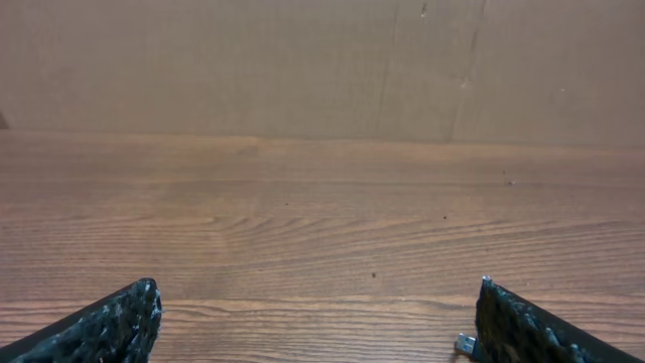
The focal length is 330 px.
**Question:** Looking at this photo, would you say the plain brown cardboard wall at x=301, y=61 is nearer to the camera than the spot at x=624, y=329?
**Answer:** no

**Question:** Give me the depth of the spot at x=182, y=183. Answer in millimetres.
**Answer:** It's roughly 462 mm from the lens.

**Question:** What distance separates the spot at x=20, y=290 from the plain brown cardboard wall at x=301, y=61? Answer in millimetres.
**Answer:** Just about 468 mm.

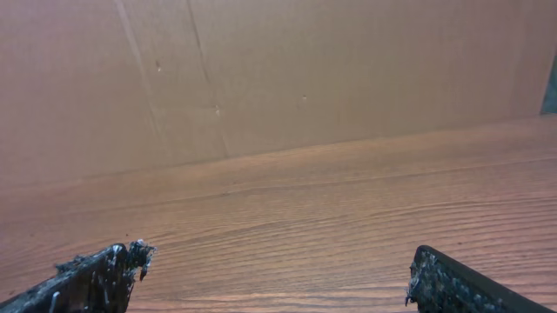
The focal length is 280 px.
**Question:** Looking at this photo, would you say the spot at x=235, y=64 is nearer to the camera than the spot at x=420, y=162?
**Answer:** no

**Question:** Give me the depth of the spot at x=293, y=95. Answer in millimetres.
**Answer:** It's roughly 595 mm from the lens.

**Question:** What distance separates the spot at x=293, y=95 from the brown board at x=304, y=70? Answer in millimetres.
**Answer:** Just about 54 mm.

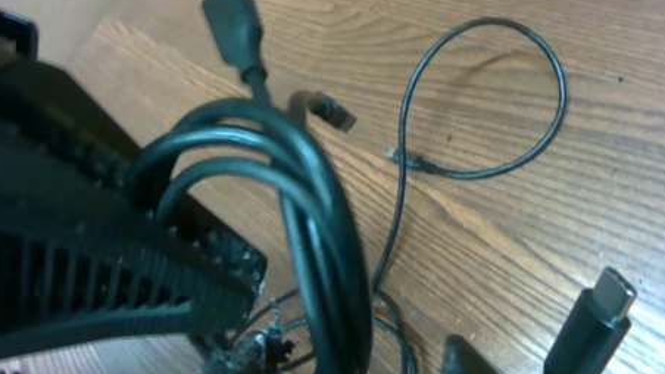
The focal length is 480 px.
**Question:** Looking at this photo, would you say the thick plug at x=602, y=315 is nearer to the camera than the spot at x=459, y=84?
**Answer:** yes

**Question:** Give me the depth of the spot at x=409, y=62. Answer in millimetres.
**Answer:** It's roughly 397 mm from the lens.

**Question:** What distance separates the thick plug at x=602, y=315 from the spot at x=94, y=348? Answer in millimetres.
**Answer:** Just about 476 mm.

